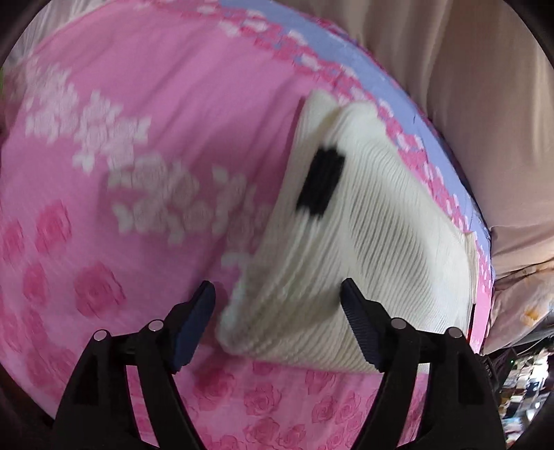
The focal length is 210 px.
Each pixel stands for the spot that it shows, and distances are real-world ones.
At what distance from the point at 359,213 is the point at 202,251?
0.355ft

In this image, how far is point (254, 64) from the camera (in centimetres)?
16.6

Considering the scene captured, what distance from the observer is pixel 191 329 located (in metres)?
0.078

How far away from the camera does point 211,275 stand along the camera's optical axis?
0.114m

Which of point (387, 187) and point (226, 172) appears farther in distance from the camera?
point (387, 187)

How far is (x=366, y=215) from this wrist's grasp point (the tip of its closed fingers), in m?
0.082

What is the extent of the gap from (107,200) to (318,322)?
14.4 cm

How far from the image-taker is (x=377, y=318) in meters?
0.077

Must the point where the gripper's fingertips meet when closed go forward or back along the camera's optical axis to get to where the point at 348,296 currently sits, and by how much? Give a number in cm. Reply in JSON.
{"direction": "back", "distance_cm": 2.3}

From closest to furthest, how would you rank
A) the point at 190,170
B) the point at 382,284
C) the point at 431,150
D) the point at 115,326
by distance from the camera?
the point at 115,326
the point at 190,170
the point at 382,284
the point at 431,150

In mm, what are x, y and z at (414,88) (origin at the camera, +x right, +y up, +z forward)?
(364, 361, 374)

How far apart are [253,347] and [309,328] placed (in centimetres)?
3.4

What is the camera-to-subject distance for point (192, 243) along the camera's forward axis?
0.113m

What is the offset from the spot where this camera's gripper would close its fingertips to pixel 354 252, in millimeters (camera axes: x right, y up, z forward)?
(54, 17, 6)

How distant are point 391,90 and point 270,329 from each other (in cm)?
46.8

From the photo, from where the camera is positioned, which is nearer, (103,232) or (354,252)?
(103,232)

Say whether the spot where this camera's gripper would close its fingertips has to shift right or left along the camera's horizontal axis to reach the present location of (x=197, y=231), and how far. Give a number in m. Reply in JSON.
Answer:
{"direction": "left", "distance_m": 0.044}

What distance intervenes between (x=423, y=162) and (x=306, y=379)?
0.378 m

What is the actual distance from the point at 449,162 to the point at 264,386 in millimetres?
621

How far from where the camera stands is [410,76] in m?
0.354

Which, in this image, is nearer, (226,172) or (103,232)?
(103,232)

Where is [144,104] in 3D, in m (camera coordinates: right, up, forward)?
(-0.094, 0.088, 0.114)

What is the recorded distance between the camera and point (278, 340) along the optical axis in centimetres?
10.6

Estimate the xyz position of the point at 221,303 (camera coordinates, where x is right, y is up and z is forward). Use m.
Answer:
(-0.031, -0.044, 0.113)

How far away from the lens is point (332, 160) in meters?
0.137

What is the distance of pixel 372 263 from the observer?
0.467 ft

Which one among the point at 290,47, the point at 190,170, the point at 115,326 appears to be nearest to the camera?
the point at 115,326
